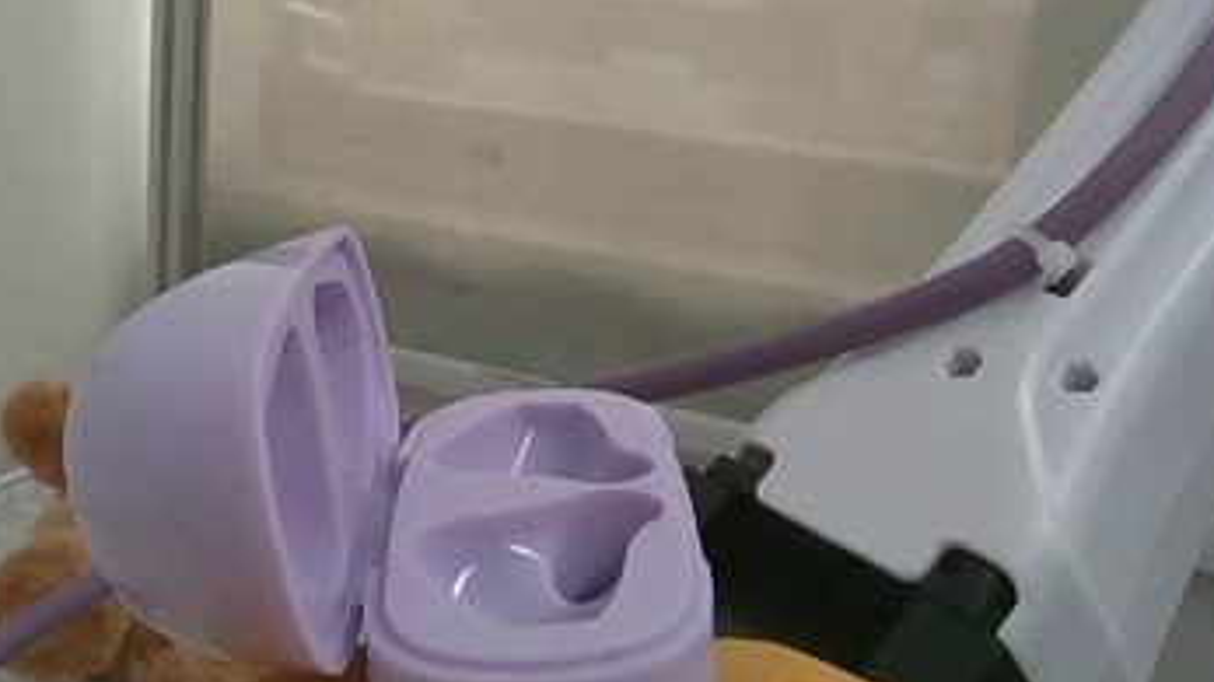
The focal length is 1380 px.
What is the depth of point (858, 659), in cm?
19.9
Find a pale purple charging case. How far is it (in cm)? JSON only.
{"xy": [512, 554], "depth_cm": 8.4}
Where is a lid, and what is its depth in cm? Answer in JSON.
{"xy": [232, 431], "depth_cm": 7.7}
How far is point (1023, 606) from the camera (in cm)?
19.5
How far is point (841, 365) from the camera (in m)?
0.240
